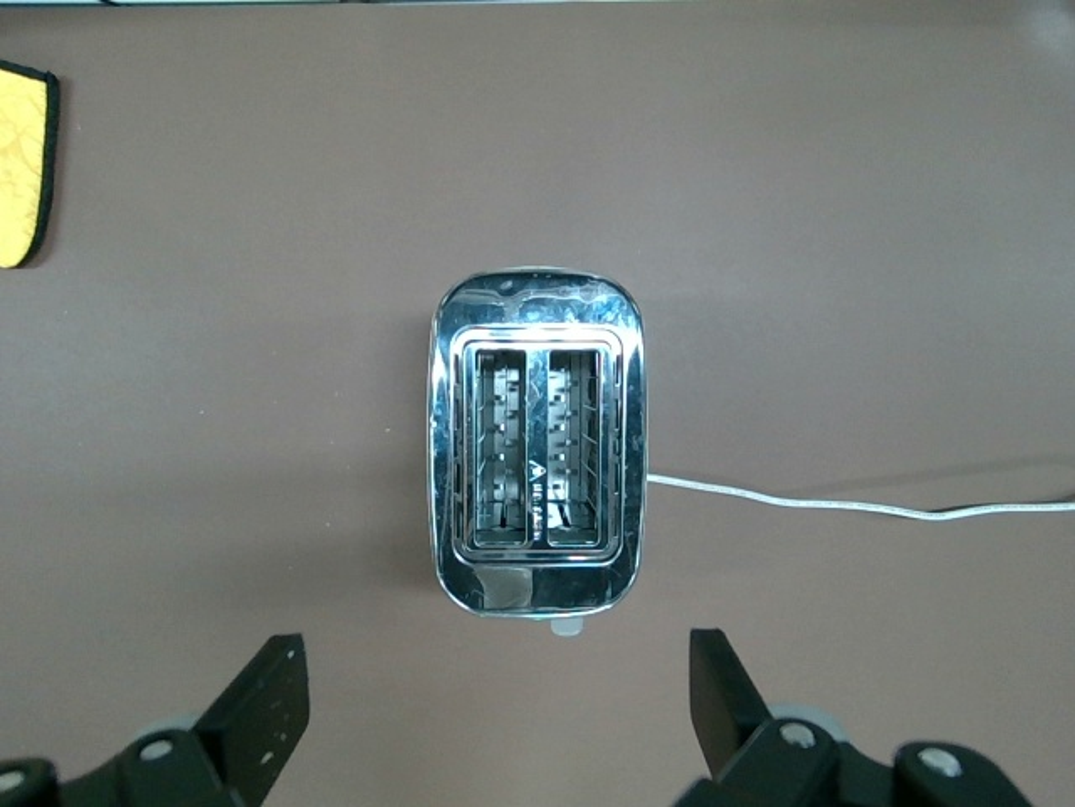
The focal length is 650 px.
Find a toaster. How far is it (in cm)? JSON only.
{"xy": [534, 448], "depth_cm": 46.0}
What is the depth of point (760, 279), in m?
0.639
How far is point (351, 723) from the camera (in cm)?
64.4
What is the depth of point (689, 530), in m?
0.648
